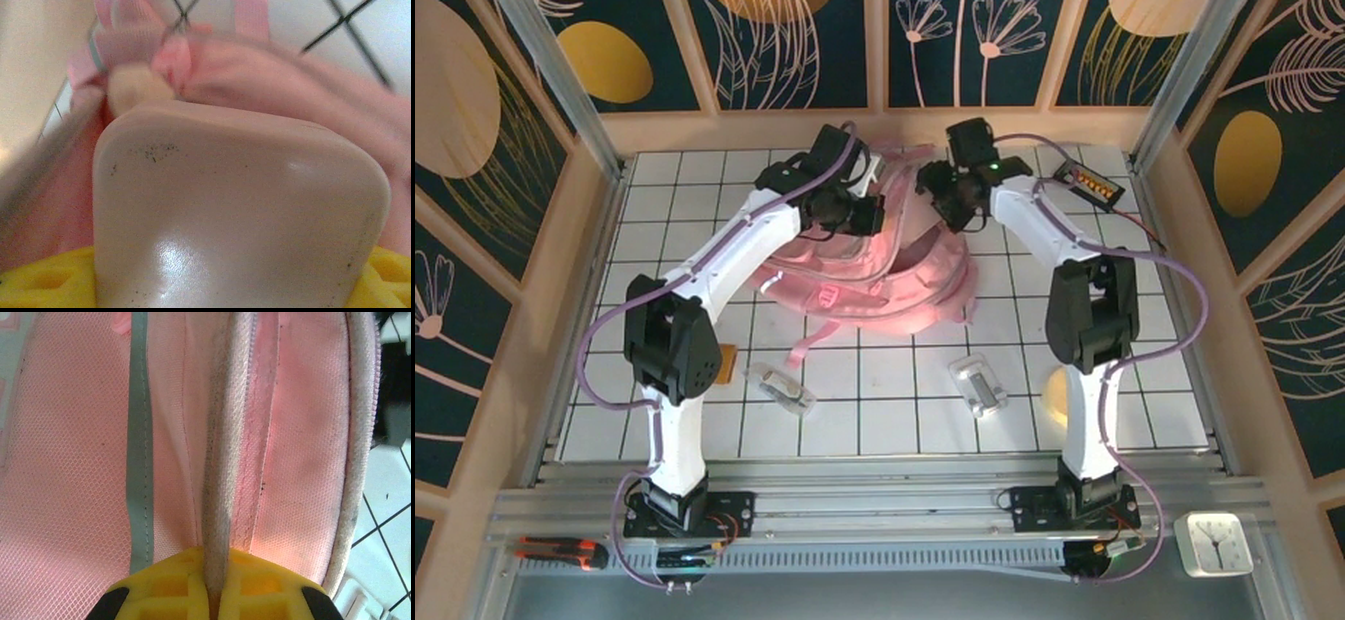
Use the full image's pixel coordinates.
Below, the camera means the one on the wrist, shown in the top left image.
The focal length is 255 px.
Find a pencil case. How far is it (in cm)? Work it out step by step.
Position in the image: (237, 205)
Endpoints: (93, 204), (389, 204)
Apparent span = 389 − 93 = 296 px
Actual span ≈ 7.3 cm
Distance from the camera = focal length × actual span ÷ apparent span = 255 × 7.3 ÷ 296 = 6.3 cm
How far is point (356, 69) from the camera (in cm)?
16.7
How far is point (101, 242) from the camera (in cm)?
6.6
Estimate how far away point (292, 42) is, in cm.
18.7
